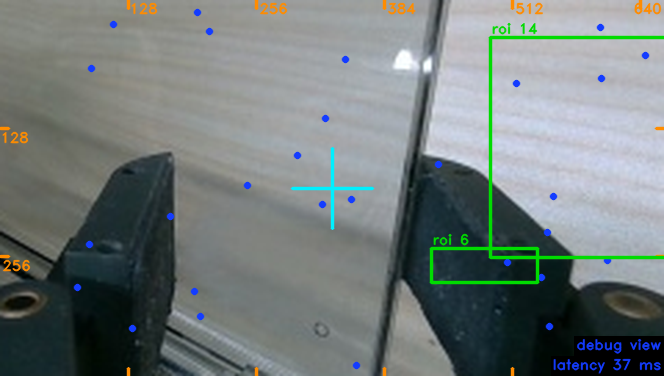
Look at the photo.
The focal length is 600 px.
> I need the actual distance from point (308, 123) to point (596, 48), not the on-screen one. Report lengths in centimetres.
8.7
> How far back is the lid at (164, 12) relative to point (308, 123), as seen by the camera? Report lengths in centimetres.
4.6
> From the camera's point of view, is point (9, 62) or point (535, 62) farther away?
point (9, 62)
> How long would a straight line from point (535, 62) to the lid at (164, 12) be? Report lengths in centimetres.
14.9
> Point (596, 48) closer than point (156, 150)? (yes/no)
yes
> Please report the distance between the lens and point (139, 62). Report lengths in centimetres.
24.2
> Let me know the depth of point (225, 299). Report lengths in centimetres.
18.1
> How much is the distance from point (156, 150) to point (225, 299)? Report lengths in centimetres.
7.1
